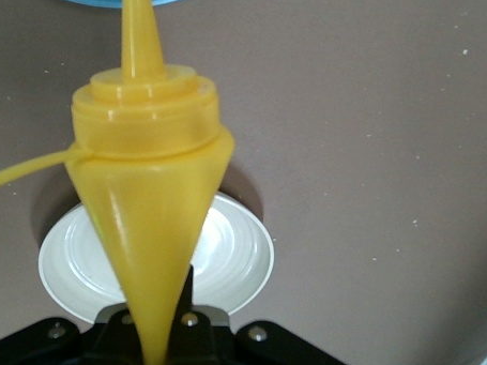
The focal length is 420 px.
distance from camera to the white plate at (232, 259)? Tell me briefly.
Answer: 38.1 cm, roughly.
